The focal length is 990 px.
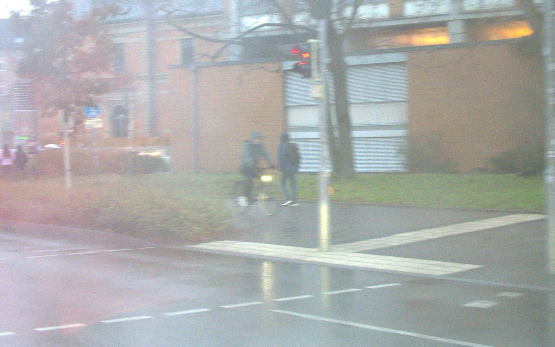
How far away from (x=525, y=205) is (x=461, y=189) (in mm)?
4751

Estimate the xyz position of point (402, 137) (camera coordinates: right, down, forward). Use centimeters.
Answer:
(498, -127, 3879)

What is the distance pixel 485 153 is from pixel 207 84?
13676 mm

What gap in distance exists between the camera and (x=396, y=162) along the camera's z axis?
3891cm

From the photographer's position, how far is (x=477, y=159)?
121 feet

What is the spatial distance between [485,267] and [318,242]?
4.07 m

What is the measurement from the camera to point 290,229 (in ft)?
61.8

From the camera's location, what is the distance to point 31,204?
22.4 metres

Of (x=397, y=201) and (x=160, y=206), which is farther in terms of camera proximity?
(x=397, y=201)

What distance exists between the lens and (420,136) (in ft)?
124

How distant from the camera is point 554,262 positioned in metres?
11.9

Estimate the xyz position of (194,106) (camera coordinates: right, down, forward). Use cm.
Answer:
(-366, -285, 4473)

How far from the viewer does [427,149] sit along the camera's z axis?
37552 millimetres

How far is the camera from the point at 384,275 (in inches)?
498

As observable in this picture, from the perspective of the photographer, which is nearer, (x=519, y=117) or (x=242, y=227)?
(x=242, y=227)

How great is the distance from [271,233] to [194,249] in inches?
83.7

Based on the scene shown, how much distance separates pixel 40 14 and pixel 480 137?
19.6 metres

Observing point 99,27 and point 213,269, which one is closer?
point 213,269

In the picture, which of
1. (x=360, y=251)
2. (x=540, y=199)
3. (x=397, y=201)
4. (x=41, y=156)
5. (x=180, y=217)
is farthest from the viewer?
(x=41, y=156)

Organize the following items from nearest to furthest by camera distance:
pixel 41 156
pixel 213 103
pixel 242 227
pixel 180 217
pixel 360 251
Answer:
pixel 360 251 < pixel 180 217 < pixel 242 227 < pixel 41 156 < pixel 213 103

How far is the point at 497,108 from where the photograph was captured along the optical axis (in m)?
36.2

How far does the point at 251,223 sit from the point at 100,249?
3.29 m

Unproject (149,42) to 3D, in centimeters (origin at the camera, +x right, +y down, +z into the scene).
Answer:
(-966, -971, 7585)
